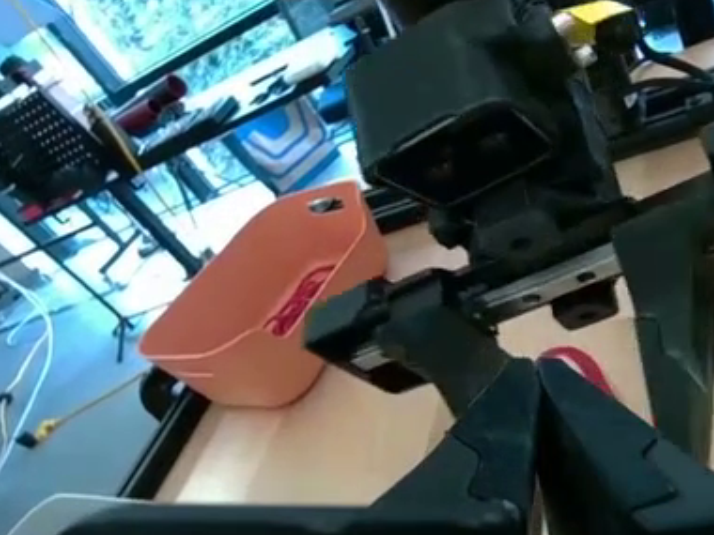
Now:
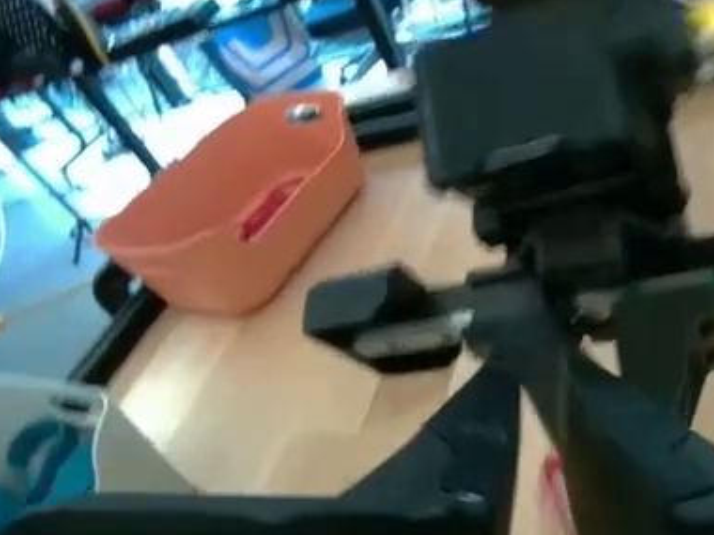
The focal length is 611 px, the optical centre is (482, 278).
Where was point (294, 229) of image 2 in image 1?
hidden
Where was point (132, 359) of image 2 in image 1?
[183, 459]
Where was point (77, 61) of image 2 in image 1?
[112, 172]
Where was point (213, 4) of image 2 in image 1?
[232, 102]
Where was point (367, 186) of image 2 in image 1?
[391, 266]
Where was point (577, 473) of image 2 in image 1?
on the gripper
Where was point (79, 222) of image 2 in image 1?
[121, 320]
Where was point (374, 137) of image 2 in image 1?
[393, 220]
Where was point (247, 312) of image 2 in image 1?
[286, 405]
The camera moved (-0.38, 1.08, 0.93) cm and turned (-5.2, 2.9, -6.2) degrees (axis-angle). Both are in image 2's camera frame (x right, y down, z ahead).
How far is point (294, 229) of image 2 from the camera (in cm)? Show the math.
In image 1: hidden, so can't triangulate
Depth by eye ≈ 45.5 cm
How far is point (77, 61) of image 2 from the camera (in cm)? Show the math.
In image 1: (112, 172)
Lens distortion: small
Corrected for the turn = (112, 172) rotated by (5.2, -2.9, 6.2) degrees = (77, 66)
Shift in y = 66 - 61 = 5 px, too small to triangulate
Depth by eye ≈ 199.5 cm
